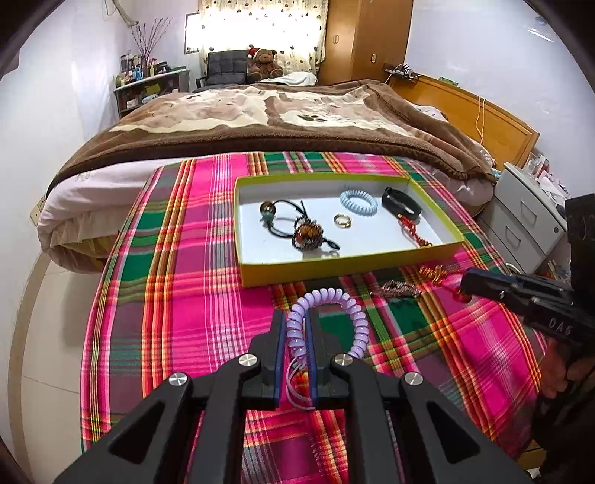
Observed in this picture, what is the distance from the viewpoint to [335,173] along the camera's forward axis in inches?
12.01

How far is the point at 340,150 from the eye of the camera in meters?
0.538

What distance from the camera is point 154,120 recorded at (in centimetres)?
62.3

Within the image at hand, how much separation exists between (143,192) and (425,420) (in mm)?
409

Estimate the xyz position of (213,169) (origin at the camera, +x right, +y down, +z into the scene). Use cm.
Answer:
(-13.5, -14.6, 34.9)

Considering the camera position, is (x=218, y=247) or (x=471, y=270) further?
(x=218, y=247)

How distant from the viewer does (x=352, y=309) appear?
5.25 inches

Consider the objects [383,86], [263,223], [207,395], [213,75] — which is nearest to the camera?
[207,395]

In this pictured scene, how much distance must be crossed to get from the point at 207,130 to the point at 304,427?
2.485 feet

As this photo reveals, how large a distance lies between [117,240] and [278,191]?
229mm

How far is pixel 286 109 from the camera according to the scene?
90.7 cm

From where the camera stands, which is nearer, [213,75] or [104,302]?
[104,302]

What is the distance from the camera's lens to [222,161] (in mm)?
367

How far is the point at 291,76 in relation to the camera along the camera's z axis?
185.1cm

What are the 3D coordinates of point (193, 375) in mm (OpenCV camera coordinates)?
(-79, 92, 149)

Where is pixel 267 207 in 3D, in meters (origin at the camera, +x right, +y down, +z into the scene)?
(-0.031, -0.057, 0.264)

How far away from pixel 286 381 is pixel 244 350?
1.62 inches

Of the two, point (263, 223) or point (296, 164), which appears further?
point (296, 164)

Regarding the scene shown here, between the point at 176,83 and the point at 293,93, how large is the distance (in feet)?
4.305

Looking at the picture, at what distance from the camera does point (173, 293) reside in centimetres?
19.5

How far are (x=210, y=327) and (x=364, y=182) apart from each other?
285mm

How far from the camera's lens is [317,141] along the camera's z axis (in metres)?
0.523

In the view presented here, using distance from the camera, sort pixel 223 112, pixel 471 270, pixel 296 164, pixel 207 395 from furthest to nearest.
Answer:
pixel 223 112
pixel 296 164
pixel 471 270
pixel 207 395
